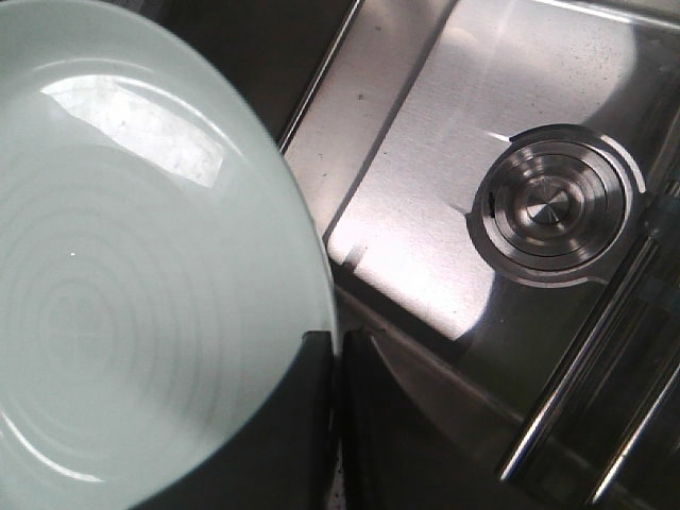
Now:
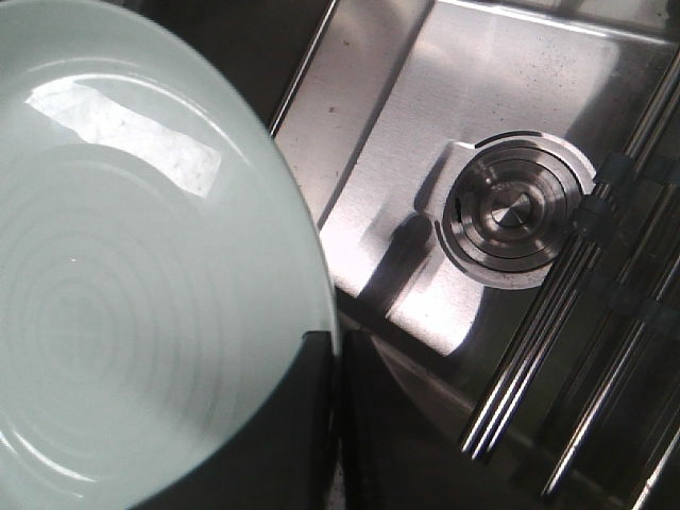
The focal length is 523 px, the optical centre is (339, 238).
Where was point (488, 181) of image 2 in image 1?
[524, 175]
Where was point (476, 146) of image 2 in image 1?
[511, 139]
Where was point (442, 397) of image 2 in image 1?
[469, 397]
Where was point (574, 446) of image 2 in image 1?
[623, 455]
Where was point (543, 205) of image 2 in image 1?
[582, 203]
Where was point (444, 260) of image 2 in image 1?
[475, 256]
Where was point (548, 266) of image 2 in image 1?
[586, 265]
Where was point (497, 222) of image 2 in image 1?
[532, 218]
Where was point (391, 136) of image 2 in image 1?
[422, 126]
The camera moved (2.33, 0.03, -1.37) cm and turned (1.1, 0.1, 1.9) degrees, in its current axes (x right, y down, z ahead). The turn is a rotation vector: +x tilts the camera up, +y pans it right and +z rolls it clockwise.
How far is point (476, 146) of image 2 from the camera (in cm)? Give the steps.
Same point in image 1: (511, 139)
Lens distortion: small
Corrected for the turn = (511, 139) rotated by (-1.1, -0.1, -1.9) degrees = (506, 144)
Disparity in x = 506 - 476 = 30 px
Pixels from centre = 506 - 339 = 167 px
Depth = (focal length * move right - pixels from centre * move ahead) / disparity = (523 * 2.33 - 167 * (-1.37)) / 30 = (1218.59 - (-228.79)) / 30 = 1447.38 / 30 = 48.2 cm
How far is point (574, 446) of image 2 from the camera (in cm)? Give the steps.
Same point in image 1: (623, 455)
Lens distortion: small
Corrected for the turn = (623, 455) rotated by (-1.1, -0.1, -1.9) degrees = (631, 457)
Disparity in x = 631 - 574 = 57 px
Pixels from centre = 631 - 339 = 292 px
Depth = (focal length * move right - pixels from centre * move ahead) / disparity = (523 * 2.33 - 292 * (-1.37)) / 57 = (1218.59 - (-400.04)) / 57 = 1618.63 / 57 = 28.4 cm
